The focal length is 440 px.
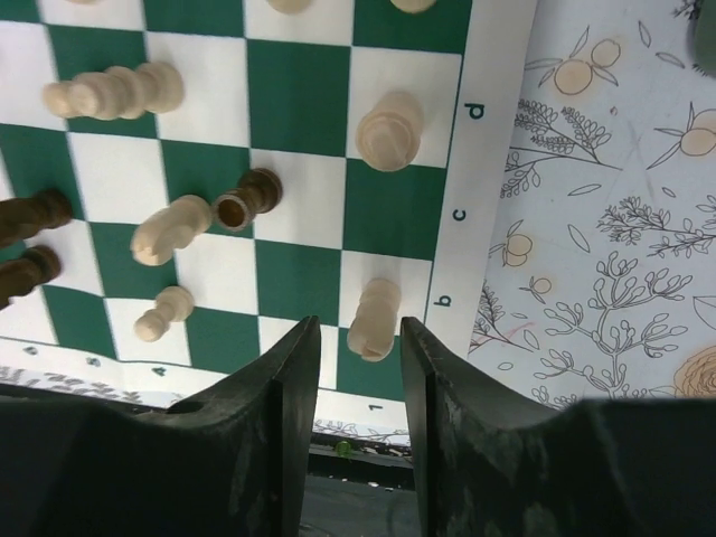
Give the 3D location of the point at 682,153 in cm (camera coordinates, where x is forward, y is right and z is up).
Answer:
(14.7, 10.8, 4.0)

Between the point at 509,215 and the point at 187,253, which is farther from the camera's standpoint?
the point at 187,253

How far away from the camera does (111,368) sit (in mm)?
226

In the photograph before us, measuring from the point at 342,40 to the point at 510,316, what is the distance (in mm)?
123

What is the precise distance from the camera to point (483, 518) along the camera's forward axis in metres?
0.061

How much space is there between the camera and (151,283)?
19.9 centimetres

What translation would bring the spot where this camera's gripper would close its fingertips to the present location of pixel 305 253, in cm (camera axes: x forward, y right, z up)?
(3.2, -2.2, 2.8)

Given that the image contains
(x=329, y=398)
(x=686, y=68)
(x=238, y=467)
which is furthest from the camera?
(x=329, y=398)

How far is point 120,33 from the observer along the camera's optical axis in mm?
154

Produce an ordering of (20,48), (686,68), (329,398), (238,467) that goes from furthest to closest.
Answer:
(329,398) > (20,48) > (686,68) > (238,467)

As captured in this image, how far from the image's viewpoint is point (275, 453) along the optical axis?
0.084 metres

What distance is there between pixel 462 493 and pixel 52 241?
0.688ft

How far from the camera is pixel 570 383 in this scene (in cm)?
19.3

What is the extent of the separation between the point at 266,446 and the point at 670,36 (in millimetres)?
162

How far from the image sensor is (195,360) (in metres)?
0.216

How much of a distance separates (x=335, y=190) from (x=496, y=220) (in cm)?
6.2

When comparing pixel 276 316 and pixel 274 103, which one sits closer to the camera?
pixel 274 103

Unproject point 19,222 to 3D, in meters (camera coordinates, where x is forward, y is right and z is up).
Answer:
(0.167, -0.132, 0.020)

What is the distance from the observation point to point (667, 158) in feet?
0.485

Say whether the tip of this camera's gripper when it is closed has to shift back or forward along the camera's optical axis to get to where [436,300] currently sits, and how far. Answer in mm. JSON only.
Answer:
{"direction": "forward", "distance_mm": 33}

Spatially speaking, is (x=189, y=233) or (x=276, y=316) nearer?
(x=189, y=233)

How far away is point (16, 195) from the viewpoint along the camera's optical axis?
0.621ft

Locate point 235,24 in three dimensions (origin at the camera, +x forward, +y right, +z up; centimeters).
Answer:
(14.8, -4.3, 8.5)

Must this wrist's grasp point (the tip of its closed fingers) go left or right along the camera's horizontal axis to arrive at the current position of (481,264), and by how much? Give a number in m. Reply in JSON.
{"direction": "right", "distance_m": 0.049}

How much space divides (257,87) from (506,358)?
14.9 centimetres

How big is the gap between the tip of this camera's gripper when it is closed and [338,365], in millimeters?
61

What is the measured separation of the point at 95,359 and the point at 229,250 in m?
0.106
